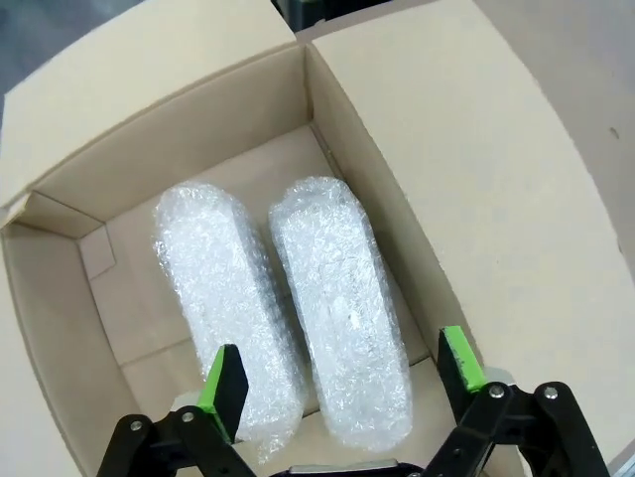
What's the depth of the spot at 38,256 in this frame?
21.9 centimetres
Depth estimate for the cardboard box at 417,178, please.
17.9 centimetres
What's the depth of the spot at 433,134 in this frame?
18.1 centimetres
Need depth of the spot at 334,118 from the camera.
22.6 centimetres
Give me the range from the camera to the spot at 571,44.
31.5 centimetres
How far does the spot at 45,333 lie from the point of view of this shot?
19.6 centimetres
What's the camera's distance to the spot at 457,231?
17.5 centimetres
